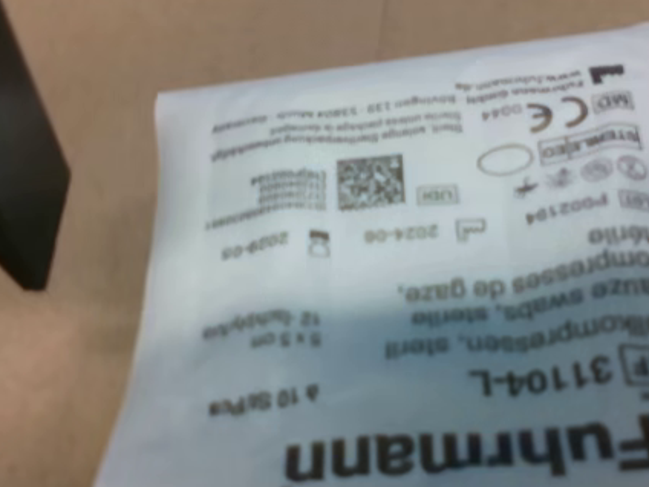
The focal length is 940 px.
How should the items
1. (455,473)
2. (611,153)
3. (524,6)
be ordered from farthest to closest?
(524,6) → (611,153) → (455,473)

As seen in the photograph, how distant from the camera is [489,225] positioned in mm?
102

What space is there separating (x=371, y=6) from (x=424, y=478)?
112 millimetres

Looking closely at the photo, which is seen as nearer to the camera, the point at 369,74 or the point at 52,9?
the point at 369,74

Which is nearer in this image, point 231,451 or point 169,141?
point 231,451

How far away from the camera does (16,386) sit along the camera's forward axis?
0.133 m

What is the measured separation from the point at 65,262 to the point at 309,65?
0.178ft

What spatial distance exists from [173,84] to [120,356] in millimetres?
56

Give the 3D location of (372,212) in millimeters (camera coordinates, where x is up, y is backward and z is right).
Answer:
(3, -105, 5)

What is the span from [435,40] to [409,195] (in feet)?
0.223

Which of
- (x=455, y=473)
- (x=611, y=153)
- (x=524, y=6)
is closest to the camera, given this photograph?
(x=455, y=473)

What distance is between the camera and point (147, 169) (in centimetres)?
15.6

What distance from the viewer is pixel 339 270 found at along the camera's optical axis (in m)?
0.100

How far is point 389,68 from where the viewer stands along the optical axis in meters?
0.121

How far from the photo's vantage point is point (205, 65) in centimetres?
17.0

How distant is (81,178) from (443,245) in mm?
77

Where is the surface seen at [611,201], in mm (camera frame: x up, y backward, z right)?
(5, -101, 31)

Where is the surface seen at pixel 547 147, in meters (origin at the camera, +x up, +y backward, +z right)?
(0.011, -0.109, 0.026)

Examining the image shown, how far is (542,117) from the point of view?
0.368 feet

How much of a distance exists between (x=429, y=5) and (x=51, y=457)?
0.333 ft

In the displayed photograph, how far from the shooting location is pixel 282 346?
0.094m

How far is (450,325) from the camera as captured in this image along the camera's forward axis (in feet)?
0.307
